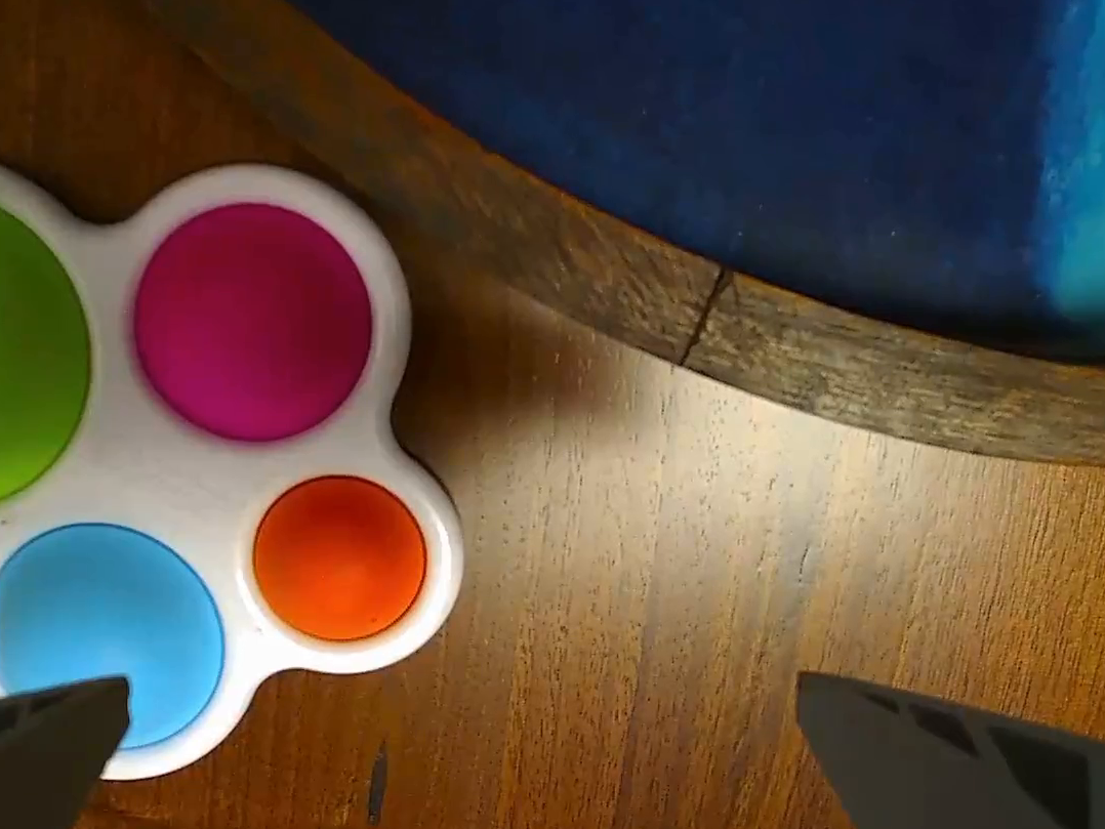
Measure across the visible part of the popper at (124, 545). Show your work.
Actual size ≈ 11.1 cm
Edge pixels: (77, 217), (158, 777)
Apparent size = √((158 − 77)² + (777 − 217)²) = 566 px
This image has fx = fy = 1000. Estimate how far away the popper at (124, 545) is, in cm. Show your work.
Depth = focal length × actual size / apparent size = 1000 × 11.1 / 566 = 19.6 cm
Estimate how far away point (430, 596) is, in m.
0.191
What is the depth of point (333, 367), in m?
0.182
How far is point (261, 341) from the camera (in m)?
0.181
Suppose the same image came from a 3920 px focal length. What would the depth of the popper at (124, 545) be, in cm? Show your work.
Depth = focal length × actual size / apparent size = 3920 × 11.1 / 566 = 76.9 cm
